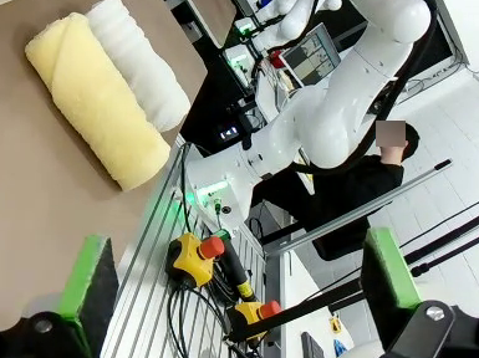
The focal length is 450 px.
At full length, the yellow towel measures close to 212 mm.
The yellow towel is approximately 79 mm in width.
